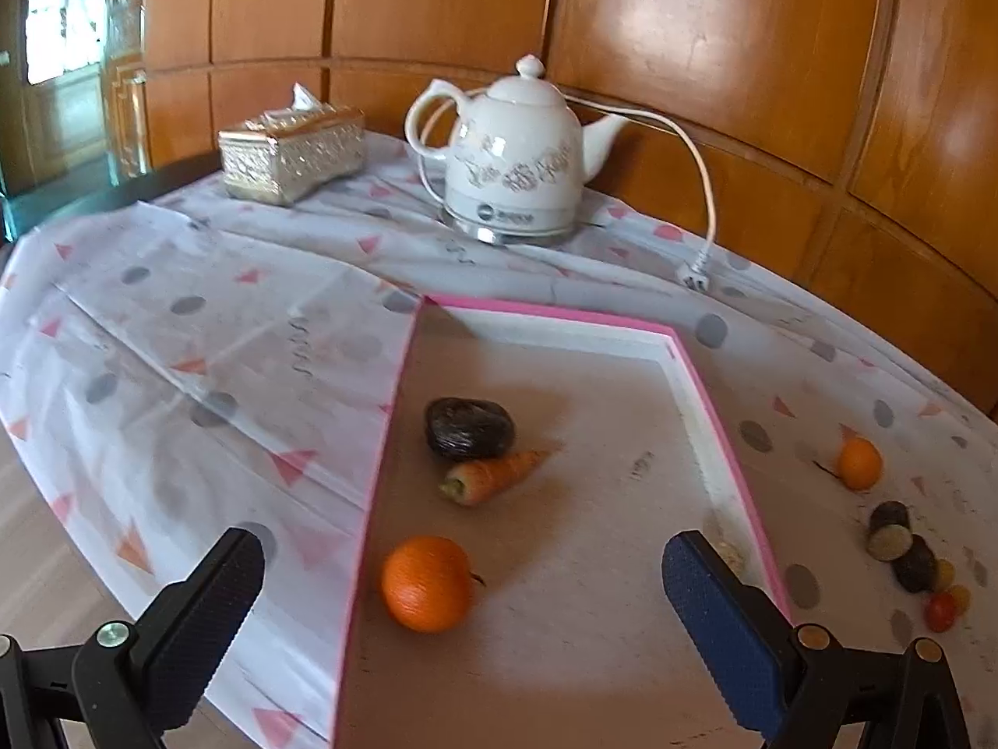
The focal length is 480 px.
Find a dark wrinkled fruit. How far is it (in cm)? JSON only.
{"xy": [463, 430], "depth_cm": 23.2}
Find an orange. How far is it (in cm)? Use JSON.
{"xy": [424, 581], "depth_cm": 16.4}
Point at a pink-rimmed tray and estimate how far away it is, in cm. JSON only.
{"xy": [572, 697], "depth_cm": 16.3}
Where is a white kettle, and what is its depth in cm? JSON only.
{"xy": [520, 159], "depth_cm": 41.9}
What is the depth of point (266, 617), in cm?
18.1
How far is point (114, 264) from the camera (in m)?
0.395
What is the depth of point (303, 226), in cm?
46.5
